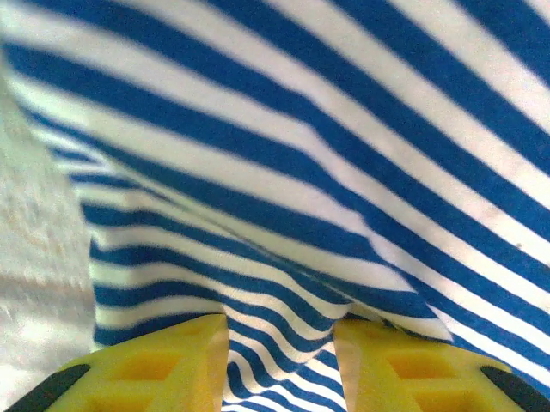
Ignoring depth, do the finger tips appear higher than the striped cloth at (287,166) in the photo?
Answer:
No.
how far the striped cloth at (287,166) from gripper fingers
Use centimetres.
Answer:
About 5.3 cm straight-line.
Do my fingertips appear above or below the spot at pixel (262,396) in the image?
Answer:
The fingertips appear above the spot at pixel (262,396) in the image.
